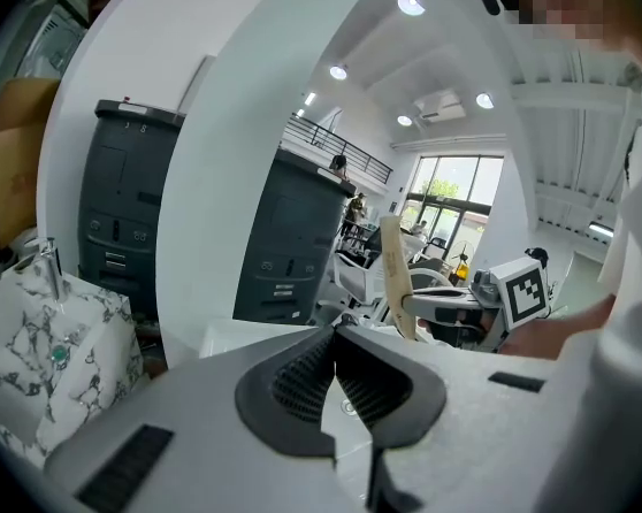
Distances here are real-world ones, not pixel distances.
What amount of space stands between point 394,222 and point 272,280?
676 millimetres

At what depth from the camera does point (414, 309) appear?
0.216 m

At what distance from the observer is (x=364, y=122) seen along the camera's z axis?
499.8 centimetres

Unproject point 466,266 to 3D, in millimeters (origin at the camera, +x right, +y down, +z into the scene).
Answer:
(3736, 310, 3658)

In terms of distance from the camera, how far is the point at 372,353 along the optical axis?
2.98 inches

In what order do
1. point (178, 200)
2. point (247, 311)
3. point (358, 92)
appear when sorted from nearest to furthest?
point (178, 200) → point (247, 311) → point (358, 92)

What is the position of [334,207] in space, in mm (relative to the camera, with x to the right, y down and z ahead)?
(64, -240, 825)

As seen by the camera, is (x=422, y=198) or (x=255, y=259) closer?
(x=255, y=259)

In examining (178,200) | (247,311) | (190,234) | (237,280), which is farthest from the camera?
(247,311)

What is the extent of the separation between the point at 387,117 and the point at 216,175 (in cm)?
732.5

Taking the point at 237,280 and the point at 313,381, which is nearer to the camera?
the point at 313,381

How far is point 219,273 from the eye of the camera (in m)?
0.396

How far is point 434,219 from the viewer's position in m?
5.009

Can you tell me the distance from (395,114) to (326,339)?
23.973ft

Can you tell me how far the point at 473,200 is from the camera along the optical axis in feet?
12.774

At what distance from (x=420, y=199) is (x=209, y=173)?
22.005 feet

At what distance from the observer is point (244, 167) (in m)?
0.323

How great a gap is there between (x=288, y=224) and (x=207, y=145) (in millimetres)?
462

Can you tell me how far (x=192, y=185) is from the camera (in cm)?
29.9

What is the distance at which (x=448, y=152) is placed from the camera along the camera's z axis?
14.575 feet

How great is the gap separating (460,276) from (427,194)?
3178 mm

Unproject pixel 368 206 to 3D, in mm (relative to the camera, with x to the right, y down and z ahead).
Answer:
(1879, -1972, 6500)

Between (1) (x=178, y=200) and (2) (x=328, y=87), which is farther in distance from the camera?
(2) (x=328, y=87)
